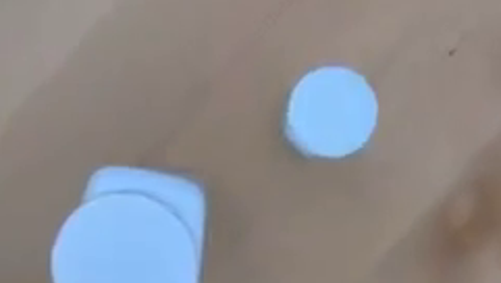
Query: Depth estimate for the white bottle at (132, 252), please. (in mm)
Result: 179 millimetres
Query: To pick up the smaller white-capped bottle at (335, 113), how wide is it across (mm)?
Result: 27 millimetres
